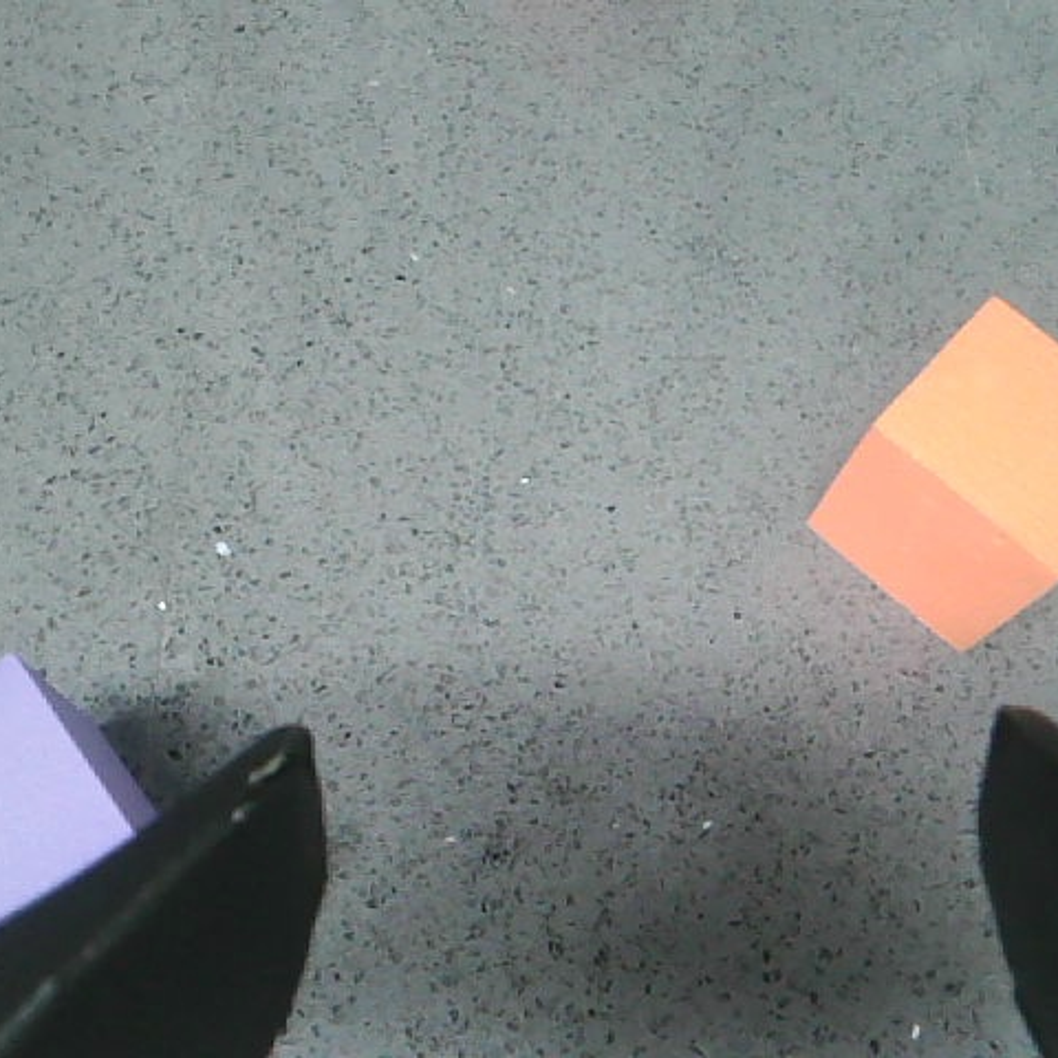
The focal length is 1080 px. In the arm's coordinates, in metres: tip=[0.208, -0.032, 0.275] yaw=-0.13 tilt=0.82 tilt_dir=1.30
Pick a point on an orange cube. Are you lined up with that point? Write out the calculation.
Orange cube: at (973, 497)
Spot straight below the gripper: (582, 938)
Error right in the image ≈ 0.093 m
Error up in the image ≈ 0.097 m
Image right, in the arm's axes = (cos(yaw), sin(yaw)) = (cos(-0.13), sin(-0.13)) = (0.992, -0.130)
Image up, in the arm's axes = (-sin(yaw), cos(yaw)) = (0.130, 0.992)
Move = error right · image right + error up · image up = 0.093 · (0.992, -0.130) + 0.097 · (0.130, 0.992) = (0.105, 0.084) m
Target = tip + move = (0.208, -0.032) + (0.105, 0.084) = (0.313, 0.052) m
Distance to move = √(0.105² + 0.084²) = 0.134 m
Lined up (within 0.02 m)? 0.134 ≥ 0.02, so no
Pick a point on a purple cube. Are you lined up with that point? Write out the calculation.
Purple cube: at (47, 803)
Spot straight below the gripper: (582, 938)
Error right in the image ≈ -0.105 m
Error up in the image ≈ 0.019 m
Image right, in the arm's axes = (cos(yaw), sin(yaw)) = (cos(-0.13), sin(-0.13)) = (0.992, -0.130)
Image up, in the arm's axes = (-sin(yaw), cos(yaw)) = (0.130, 0.992)
Move = error right · image right + error up · image up = -0.105 · (0.992, -0.130) + 0.019 · (0.130, 0.992) = (-0.102, 0.032) m
Target = tip + move = (0.208, -0.032) + (-0.102, 0.032) = (0.106, 0.000) m
Distance to move = √((-0.102)² + 0.032²) = 0.107 m
Lined up (within 0.02 m)? 0.107 ≥ 0.02, so no
